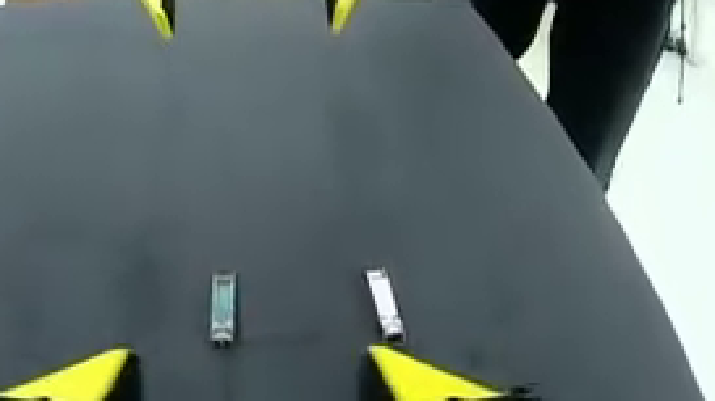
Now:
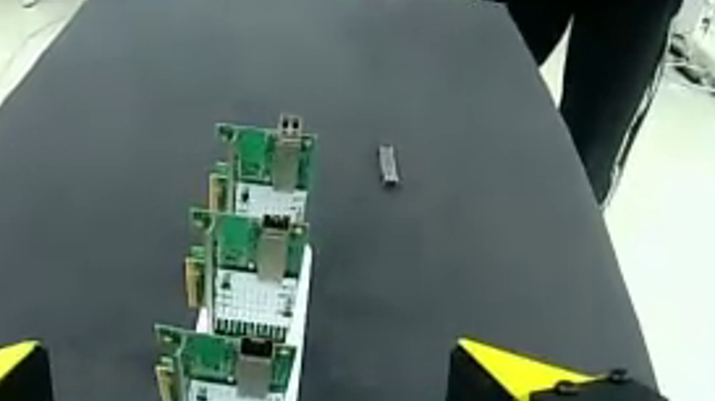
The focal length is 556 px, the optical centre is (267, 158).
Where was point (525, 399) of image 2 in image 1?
on the gripper
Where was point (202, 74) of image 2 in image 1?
[85, 180]
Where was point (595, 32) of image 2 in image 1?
[589, 18]
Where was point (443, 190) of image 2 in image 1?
[464, 327]
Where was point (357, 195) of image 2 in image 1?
[343, 367]
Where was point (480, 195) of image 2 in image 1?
[515, 322]
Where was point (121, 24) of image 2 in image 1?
out of view
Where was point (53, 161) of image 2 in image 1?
out of view
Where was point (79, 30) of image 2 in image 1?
out of view
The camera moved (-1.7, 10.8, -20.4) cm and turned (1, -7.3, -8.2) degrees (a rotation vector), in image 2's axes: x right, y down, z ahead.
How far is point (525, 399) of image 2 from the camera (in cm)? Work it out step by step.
In image 1: it moves with the camera, so can't triangulate
Depth by eye ≈ 8.0 cm
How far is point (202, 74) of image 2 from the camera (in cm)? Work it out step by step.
In image 1: (85, 180)
Lens distortion: too large to triangulate
Depth by eye ≈ 65.8 cm
